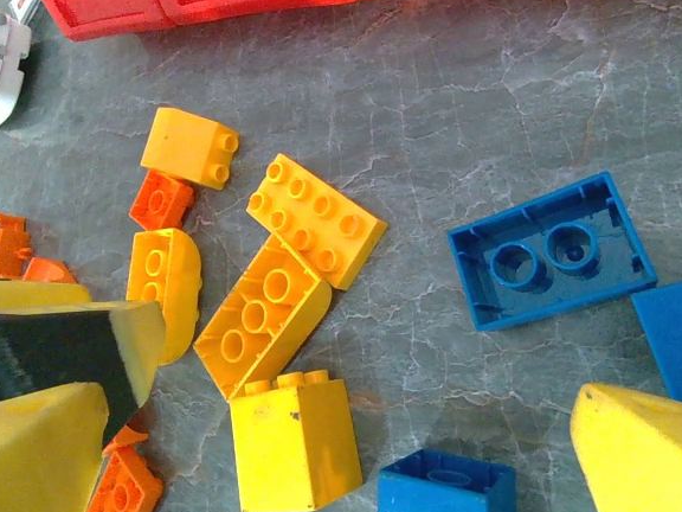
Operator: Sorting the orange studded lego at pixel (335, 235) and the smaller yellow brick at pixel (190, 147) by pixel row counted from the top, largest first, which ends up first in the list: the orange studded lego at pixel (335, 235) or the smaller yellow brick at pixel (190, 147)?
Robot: The orange studded lego
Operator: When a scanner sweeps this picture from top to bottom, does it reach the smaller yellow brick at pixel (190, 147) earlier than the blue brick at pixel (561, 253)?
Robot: Yes
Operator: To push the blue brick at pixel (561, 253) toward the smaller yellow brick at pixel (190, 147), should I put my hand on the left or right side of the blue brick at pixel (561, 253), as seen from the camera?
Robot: Right
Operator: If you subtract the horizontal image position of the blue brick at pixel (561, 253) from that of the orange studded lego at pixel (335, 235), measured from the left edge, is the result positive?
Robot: No
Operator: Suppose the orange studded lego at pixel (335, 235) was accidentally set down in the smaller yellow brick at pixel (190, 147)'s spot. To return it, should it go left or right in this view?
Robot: Right
